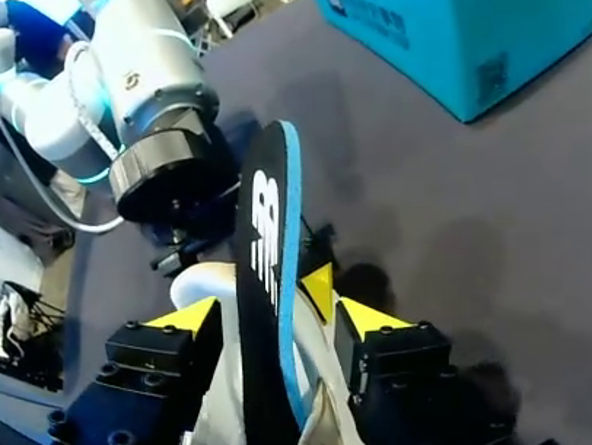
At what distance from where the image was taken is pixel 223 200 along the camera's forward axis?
214 millimetres

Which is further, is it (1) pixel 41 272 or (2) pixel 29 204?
(1) pixel 41 272

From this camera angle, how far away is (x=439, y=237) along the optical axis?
0.730ft

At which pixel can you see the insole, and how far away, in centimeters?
(263,253), 11.4 centimeters

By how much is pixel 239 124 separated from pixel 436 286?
1.108 feet

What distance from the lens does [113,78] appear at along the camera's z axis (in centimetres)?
21.3

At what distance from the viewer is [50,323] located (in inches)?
68.89

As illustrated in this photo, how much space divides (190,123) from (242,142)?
7.76 inches

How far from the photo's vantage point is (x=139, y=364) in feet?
0.243

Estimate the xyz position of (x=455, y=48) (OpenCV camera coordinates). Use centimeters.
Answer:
(12.7, -13.0, 18.7)

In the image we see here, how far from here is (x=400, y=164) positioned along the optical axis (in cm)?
26.9

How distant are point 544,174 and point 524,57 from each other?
0.116 m

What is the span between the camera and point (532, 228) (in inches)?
7.29

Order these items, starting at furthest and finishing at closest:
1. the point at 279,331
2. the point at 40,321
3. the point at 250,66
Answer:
the point at 40,321
the point at 250,66
the point at 279,331

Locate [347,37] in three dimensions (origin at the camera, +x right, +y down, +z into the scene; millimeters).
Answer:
(85, -284, 410)

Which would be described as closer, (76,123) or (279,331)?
(279,331)

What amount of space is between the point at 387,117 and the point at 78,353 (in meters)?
0.534

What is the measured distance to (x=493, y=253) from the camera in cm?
19.5
